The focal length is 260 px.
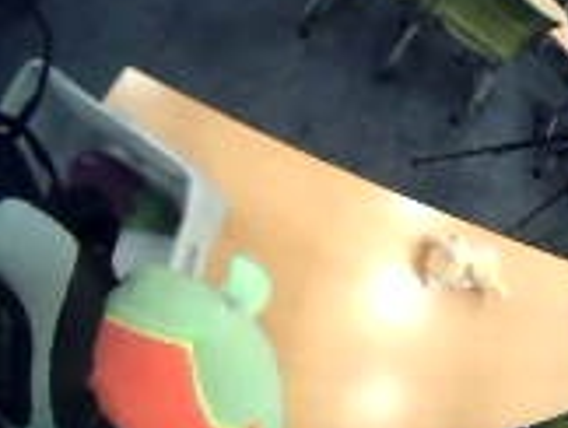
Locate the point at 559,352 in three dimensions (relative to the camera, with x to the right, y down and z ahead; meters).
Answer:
(0.617, 0.382, 0.363)

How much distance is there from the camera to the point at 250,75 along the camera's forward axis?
1.411 metres

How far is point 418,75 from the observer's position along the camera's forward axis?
1.330m

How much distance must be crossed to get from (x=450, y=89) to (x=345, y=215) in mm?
1455

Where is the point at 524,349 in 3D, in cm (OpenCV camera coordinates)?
(47.8, 32.2, 37.5)

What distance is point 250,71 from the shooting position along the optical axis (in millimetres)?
1418

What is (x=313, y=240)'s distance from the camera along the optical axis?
1.402ft

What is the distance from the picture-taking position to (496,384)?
1.208ft

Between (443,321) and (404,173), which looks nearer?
(443,321)

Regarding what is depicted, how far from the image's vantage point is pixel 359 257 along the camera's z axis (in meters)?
0.421

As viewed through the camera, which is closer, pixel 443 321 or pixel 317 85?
pixel 443 321

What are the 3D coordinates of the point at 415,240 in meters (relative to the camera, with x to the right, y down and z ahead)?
(0.221, 0.050, 0.419)

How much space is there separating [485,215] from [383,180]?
24.36 inches

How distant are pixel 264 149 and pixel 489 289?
49.1 centimetres

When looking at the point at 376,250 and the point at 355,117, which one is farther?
the point at 355,117

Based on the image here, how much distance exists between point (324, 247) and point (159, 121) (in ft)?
1.187

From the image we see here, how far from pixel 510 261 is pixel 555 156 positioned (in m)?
1.617

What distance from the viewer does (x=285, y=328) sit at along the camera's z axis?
0.410 m

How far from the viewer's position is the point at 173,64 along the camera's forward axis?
1486mm

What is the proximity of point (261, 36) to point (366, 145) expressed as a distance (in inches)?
38.06

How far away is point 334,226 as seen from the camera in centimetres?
43.0
